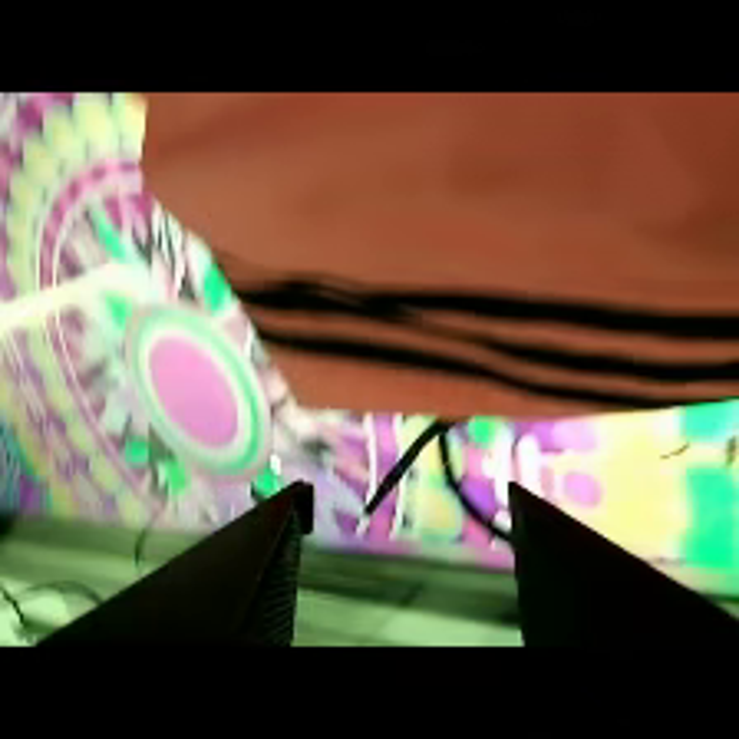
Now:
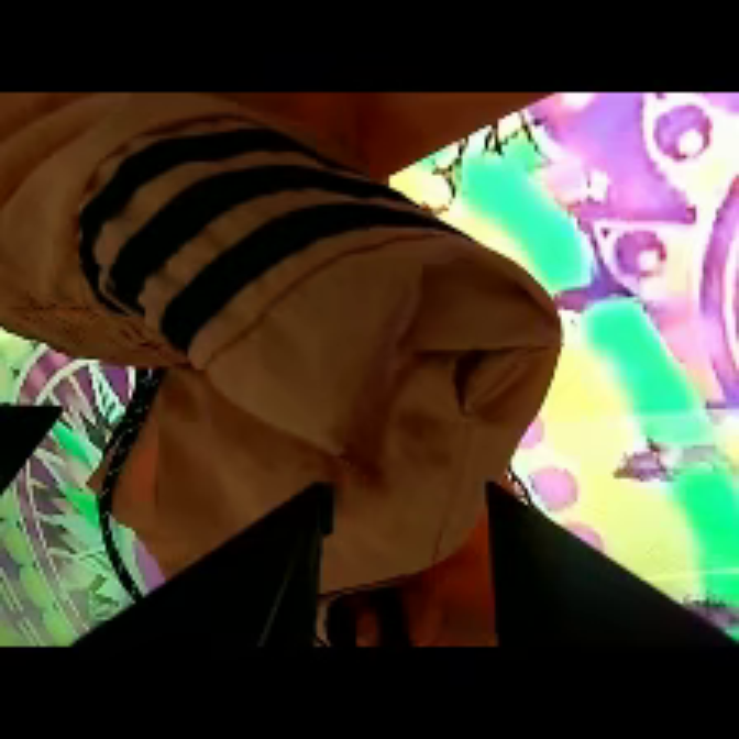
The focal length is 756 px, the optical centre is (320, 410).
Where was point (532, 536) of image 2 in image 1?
on the gripper
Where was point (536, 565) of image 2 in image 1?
on the gripper
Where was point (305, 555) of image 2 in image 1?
on the gripper
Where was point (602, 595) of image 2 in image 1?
on the gripper
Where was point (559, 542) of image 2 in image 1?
on the gripper
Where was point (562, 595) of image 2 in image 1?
on the gripper
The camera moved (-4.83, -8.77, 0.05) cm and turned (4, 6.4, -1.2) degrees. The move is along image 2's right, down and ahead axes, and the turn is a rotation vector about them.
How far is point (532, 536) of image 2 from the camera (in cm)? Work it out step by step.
In image 1: it moves with the camera, so can't triangulate
Depth by eye ≈ 13.5 cm
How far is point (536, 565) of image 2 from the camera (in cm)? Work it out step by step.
In image 1: it moves with the camera, so can't triangulate
Depth by eye ≈ 12.5 cm
